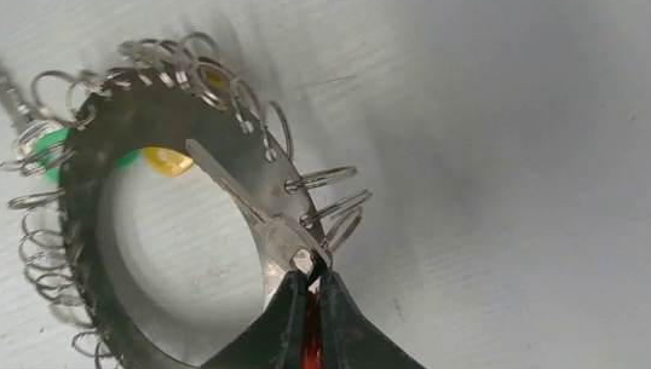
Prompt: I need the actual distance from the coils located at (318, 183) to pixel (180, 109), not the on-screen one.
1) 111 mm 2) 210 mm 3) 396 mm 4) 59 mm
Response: 4

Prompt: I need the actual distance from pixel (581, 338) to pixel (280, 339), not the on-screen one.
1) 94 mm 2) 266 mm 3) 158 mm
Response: 3

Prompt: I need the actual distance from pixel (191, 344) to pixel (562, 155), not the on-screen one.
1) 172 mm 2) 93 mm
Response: 1

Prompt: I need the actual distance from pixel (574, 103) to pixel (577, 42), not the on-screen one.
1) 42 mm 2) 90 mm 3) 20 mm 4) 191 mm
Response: 3

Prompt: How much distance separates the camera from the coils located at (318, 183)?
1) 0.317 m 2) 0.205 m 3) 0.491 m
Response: 2

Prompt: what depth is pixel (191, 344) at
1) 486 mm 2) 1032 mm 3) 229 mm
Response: 3

